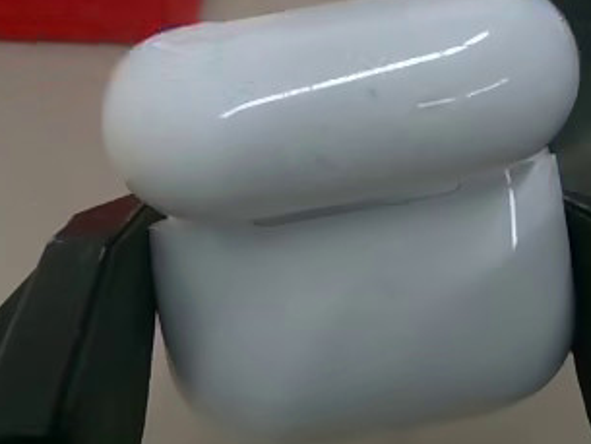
- The spot at pixel (0, 22) vs the spot at pixel (582, 293): is the first one nearer the camera?
- no
- Say how far the spot at pixel (582, 293) is from the spot at pixel (274, 359). No need to be exact. Spell it out.
- four centimetres
- i need the depth for the spot at pixel (336, 115)
No need to be exact. Spell it out.
- seven centimetres
- Say the depth of the spot at pixel (347, 78). No need to be exact. Spell it out.
- seven centimetres
- How far from the camera would you say the spot at pixel (274, 359) is? No need to be exact. Spell it out.
- eight centimetres
- How far from the spot at pixel (250, 165) is the spot at pixel (336, 115)? No need to be exact. Spell it out.
- one centimetre
